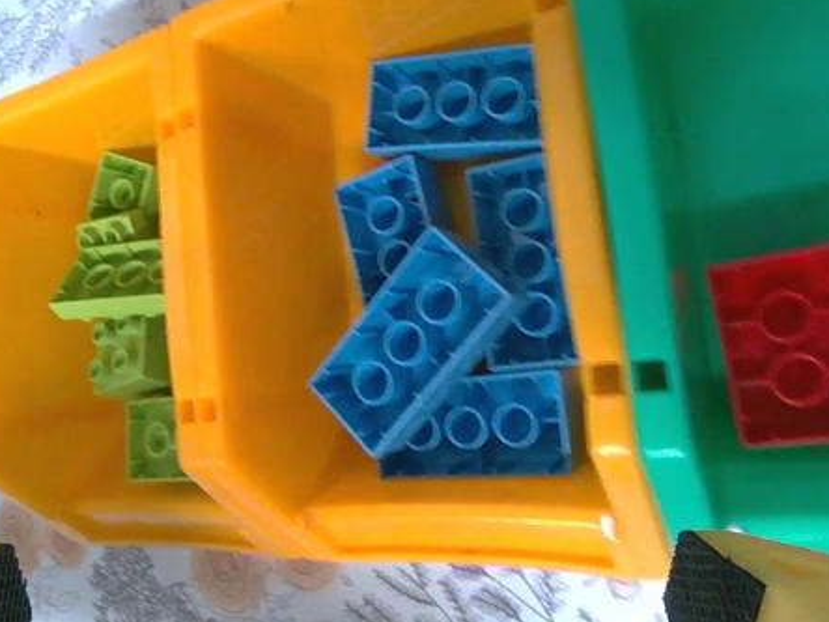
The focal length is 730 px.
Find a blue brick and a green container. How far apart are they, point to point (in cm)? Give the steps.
Blue brick: pixel (430, 325), depth ~ 21.3 cm
Green container: pixel (749, 58), depth ~ 21.0 cm
Difference in the image plane ~ 12.1 cm
Depth difference = 21.3 - 21.0 = 0.3 cm
Total distance = sqrt(difference in the image plane**2 + depth difference**2) = sqrt(12.1**2 + 0.3**2) = 12.1 cm
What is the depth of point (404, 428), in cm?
21.5
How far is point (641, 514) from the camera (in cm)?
16.9
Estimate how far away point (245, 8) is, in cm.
21.4
